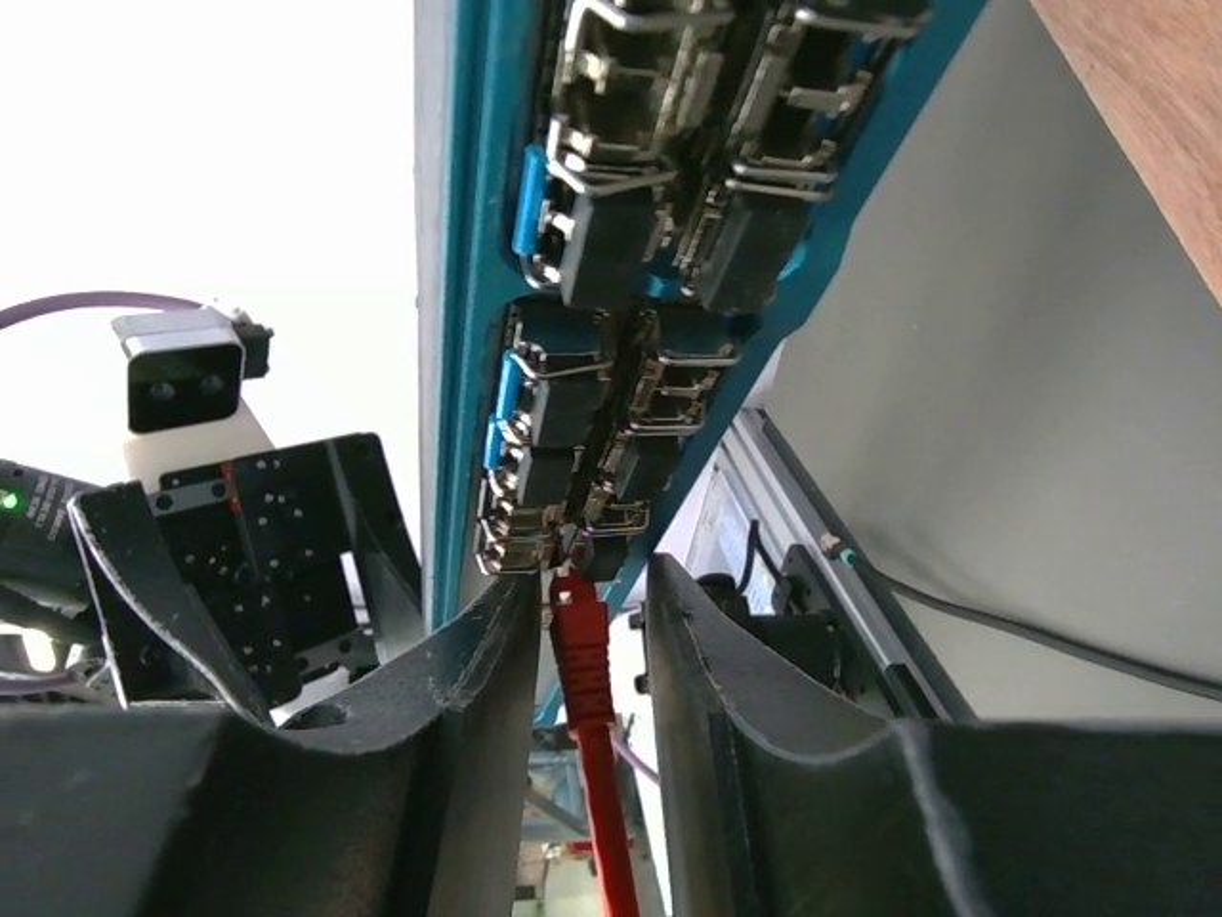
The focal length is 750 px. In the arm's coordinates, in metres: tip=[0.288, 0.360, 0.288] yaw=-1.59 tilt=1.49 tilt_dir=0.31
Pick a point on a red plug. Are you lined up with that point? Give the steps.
Red plug: pixel (573, 640)
Going straight down, the gripper lands at: (592, 566)
Offset right in the image ≈ 0.011 m, after correcting for the viewing angle (in raw pixels, the point is left of the landing spot)
Offset up in the image ≈ -0.016 m
Image right, in the arm's axes = (cos(yaw), sin(yaw)) = (cos(-1.59), sin(-1.59)) = (-0.019, -1.000)
Image up, in the arm's axes = (-sin(yaw), cos(yaw)) = (1.000, -0.019)
Move = offset right * image right + offset up * image up = 0.011 * (-0.019, -1.000) + (-0.016) * (1.000, -0.019) = (-0.016, -0.011) m
Target = tip + move = (0.288, 0.360) + (-0.016, -0.011) = (0.272, 0.349) m
Distance to move = sqrt((-0.016)^2 + (-0.011)^2) = 0.019 m
Lined up (within 0.02 m)? 0.019 < 0.02, so yes
